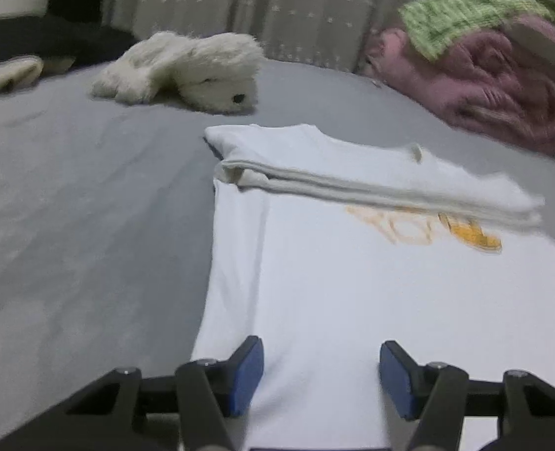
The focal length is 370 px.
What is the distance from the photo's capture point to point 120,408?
7.2 centimetres

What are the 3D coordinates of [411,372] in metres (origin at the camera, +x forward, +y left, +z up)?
(0.100, -0.040, -0.045)

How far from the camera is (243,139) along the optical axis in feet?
1.100

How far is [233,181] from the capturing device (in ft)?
0.901

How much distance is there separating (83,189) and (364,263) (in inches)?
7.78

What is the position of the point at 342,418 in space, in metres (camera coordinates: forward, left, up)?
(0.121, -0.023, -0.071)

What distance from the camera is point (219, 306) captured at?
0.162 metres

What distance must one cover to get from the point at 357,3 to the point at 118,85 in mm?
1974

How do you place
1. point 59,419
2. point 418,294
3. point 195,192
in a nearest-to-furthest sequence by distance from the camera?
point 59,419 < point 418,294 < point 195,192

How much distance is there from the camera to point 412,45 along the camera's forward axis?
3.373ft

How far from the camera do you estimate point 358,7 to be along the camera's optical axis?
191.3cm

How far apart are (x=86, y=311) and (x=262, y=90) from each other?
1.933 ft

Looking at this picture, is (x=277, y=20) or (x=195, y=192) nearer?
(x=195, y=192)

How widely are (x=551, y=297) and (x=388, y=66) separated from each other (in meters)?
1.154

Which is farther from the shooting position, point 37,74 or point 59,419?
point 37,74

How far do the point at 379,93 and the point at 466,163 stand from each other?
0.530m

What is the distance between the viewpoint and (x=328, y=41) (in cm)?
202.2

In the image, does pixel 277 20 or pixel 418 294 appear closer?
pixel 418 294

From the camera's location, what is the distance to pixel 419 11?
0.978m

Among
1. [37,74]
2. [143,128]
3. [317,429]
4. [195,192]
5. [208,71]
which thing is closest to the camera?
[317,429]

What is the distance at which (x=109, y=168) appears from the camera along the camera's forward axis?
0.891 feet

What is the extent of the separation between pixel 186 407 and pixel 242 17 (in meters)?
2.239

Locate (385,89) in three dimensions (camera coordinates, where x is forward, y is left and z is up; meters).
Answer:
(1.105, -0.336, 0.448)
